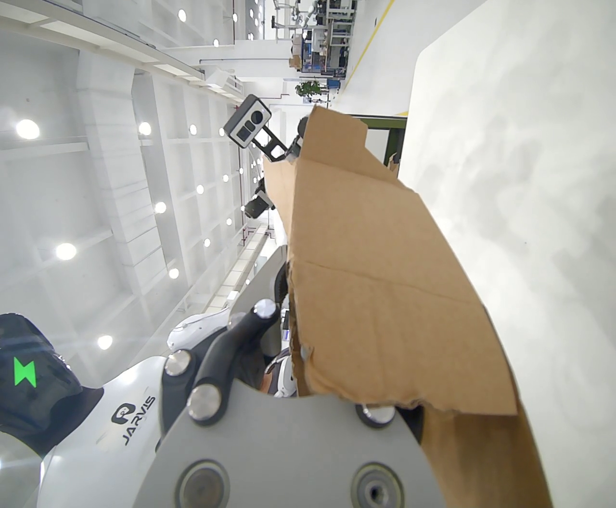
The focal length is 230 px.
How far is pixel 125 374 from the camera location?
1.355ft

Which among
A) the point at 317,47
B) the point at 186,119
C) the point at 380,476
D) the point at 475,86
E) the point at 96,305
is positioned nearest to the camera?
the point at 380,476

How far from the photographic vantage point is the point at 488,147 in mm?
292

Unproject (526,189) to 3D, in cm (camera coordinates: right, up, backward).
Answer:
(25.2, 5.6, -23.5)

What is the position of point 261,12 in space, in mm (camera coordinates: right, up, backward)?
(-1052, 5954, -5613)

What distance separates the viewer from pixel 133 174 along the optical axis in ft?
13.63

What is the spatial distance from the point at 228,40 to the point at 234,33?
0.766 feet

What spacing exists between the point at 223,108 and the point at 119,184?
159.04 inches

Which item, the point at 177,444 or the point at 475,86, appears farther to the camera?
the point at 475,86

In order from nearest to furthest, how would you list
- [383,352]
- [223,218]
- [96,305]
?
1. [383,352]
2. [96,305]
3. [223,218]

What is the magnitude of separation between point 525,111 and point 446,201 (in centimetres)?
17.5

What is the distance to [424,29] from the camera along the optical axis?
150.8 cm

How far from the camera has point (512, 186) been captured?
254mm

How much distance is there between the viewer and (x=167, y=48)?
4.02 metres

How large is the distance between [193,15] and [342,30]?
3.32 meters

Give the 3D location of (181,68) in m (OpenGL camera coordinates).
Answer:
(-2.249, 3.214, -4.076)

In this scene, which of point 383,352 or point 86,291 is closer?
point 383,352

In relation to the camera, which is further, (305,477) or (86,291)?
(86,291)

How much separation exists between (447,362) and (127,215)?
16.984 feet

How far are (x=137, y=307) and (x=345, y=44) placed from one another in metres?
6.36

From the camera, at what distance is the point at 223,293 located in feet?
20.94

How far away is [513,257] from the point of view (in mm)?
251

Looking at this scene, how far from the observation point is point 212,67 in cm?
477.3
